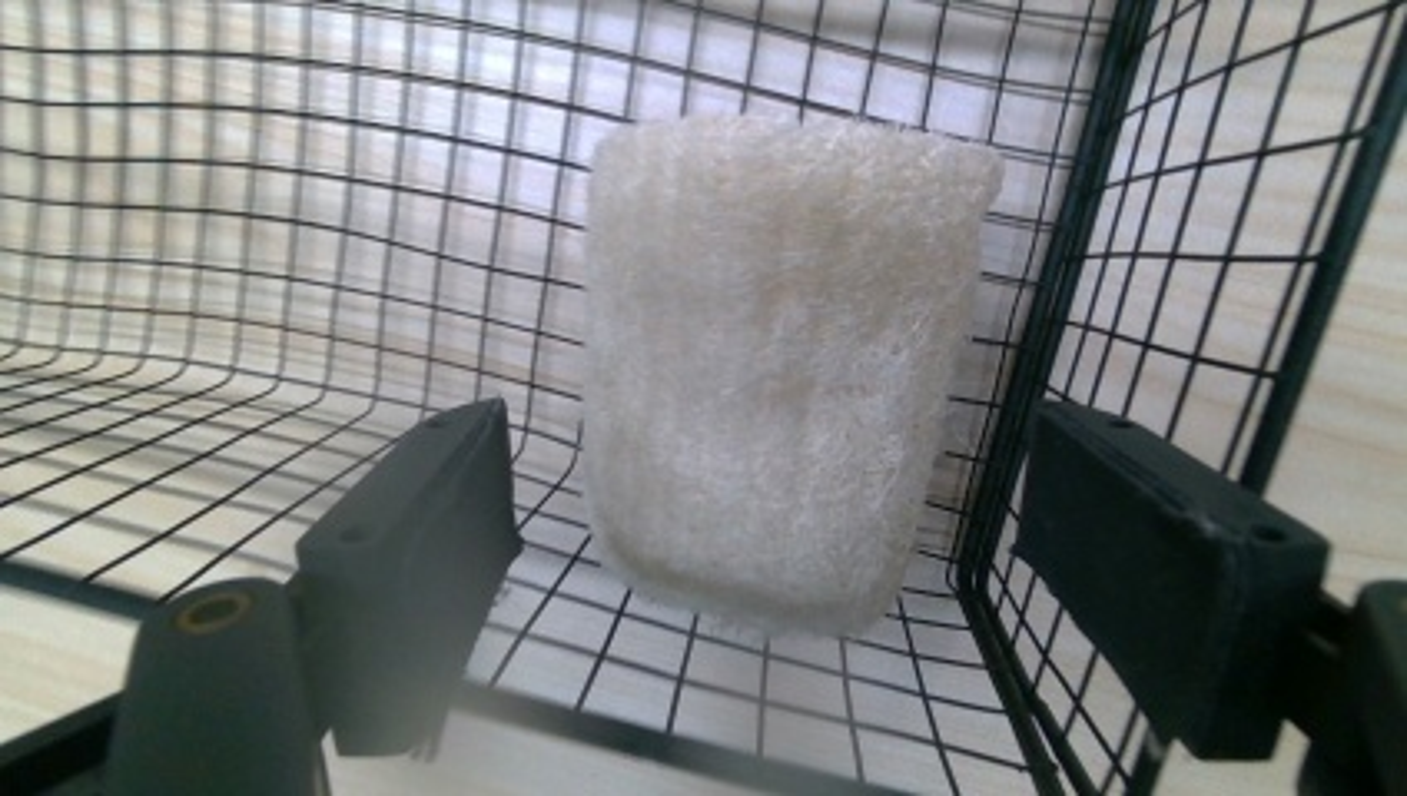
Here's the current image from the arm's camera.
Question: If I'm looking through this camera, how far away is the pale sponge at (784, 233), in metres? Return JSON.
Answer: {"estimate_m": 0.095}

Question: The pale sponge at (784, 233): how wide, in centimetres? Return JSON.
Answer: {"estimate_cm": 5.6}

